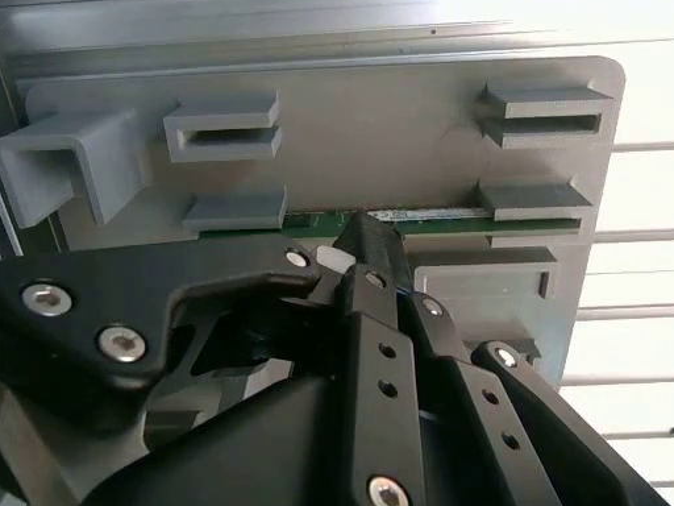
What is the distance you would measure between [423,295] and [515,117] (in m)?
0.08

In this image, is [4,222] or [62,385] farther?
[4,222]

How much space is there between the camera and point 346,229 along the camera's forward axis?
0.531 feet

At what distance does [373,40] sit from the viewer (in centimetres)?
18.6

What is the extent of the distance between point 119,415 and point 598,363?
24.1cm

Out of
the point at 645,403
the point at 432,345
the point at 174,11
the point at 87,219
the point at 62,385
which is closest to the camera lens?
the point at 62,385

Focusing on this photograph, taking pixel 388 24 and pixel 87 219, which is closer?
pixel 388 24

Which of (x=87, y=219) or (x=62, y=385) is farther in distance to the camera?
(x=87, y=219)

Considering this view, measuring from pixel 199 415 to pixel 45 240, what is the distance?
0.11 meters

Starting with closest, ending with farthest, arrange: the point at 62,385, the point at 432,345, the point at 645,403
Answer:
1. the point at 62,385
2. the point at 432,345
3. the point at 645,403

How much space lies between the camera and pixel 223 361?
4.25 inches

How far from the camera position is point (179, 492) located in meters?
0.06

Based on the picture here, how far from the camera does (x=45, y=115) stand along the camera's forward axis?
19.3cm

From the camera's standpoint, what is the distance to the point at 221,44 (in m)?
0.19

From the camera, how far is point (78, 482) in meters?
0.07

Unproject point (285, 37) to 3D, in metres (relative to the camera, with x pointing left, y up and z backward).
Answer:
(0.018, 0.075, -0.185)

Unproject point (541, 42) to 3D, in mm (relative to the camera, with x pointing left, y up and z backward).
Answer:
(-72, 74, -187)

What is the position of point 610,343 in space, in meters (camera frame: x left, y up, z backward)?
(-0.130, -0.043, -0.246)

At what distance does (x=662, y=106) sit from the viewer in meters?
0.20

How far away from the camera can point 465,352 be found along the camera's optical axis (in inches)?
4.64

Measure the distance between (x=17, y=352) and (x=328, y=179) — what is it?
146mm

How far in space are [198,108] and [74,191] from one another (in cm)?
6.1

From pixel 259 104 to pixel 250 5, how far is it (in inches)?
1.37
